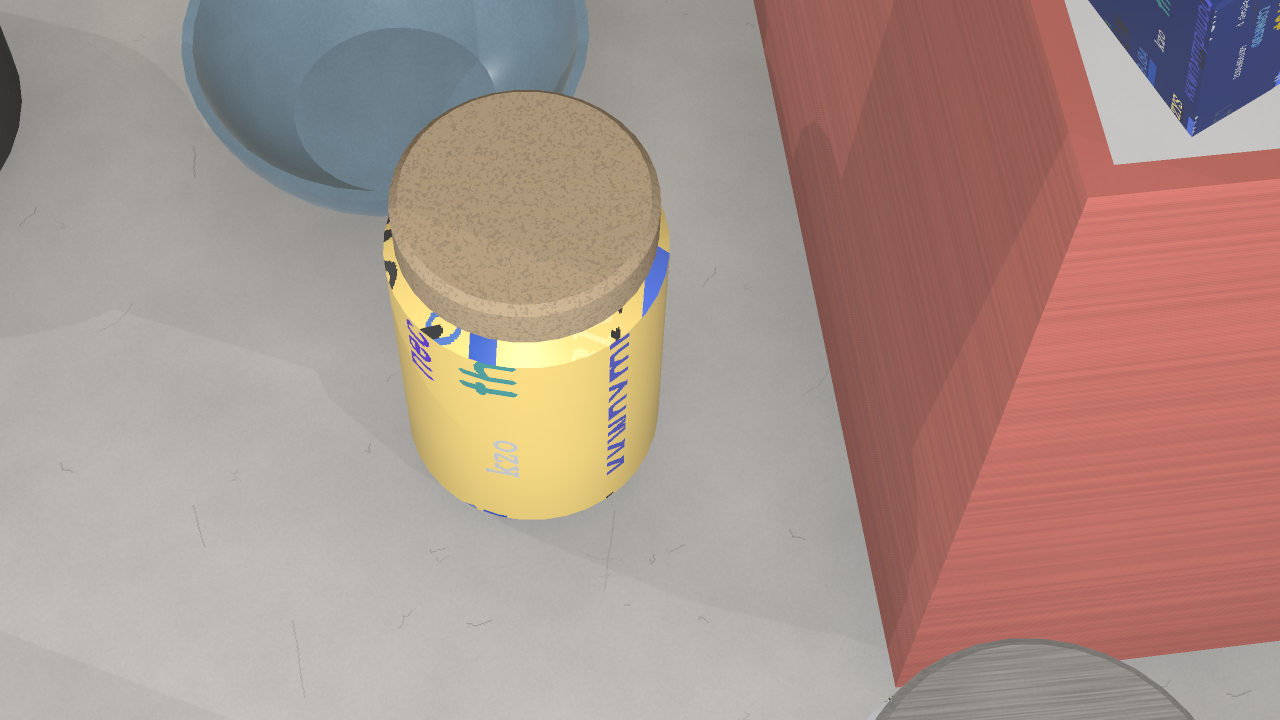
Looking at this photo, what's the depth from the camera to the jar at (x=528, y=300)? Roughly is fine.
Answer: About 435 millimetres
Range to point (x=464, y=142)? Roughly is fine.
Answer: About 455 millimetres
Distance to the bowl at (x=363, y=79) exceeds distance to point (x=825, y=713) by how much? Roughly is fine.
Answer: About 86 millimetres
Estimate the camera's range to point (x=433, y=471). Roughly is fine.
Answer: About 522 millimetres
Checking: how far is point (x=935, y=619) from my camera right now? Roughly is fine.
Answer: About 468 millimetres
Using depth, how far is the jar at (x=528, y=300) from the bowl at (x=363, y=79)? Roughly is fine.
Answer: About 178 millimetres
